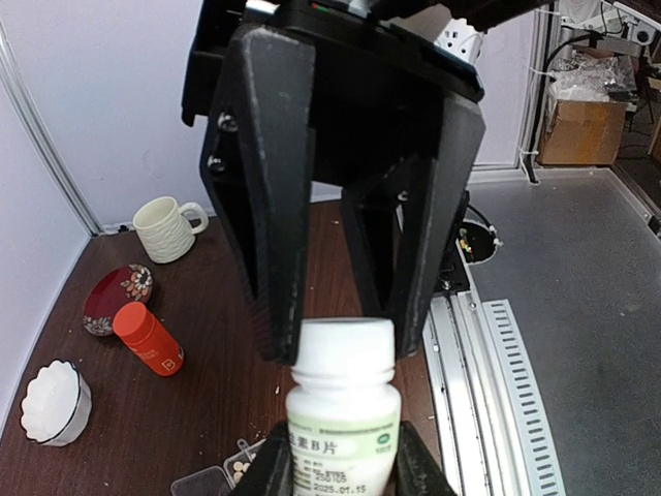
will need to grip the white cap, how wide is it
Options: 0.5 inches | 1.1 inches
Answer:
0.5 inches
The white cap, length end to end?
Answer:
0.9 inches
